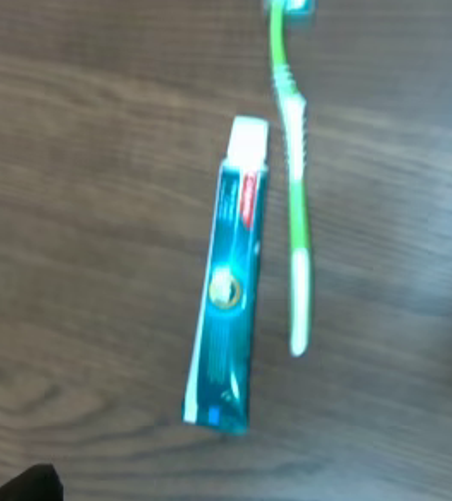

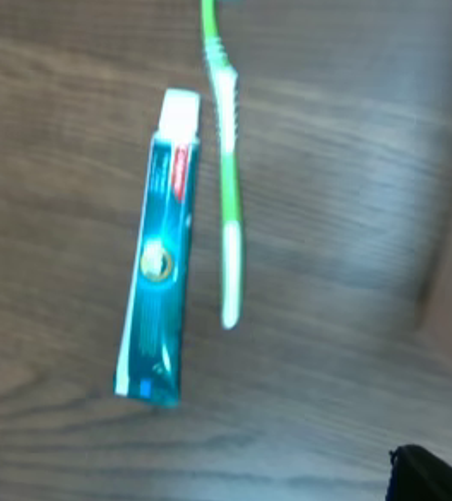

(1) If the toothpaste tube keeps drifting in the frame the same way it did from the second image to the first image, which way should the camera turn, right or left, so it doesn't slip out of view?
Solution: right
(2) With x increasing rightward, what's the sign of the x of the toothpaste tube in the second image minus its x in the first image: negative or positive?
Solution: negative
